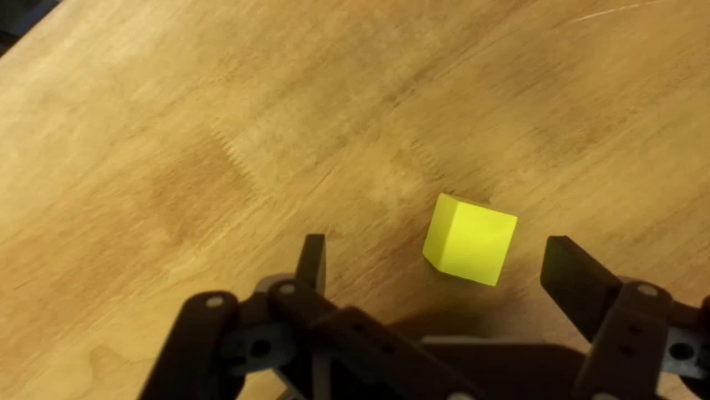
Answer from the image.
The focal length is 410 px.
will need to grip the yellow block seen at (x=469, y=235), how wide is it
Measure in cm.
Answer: About 3.8cm.
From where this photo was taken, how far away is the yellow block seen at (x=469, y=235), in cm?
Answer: About 18.5cm.
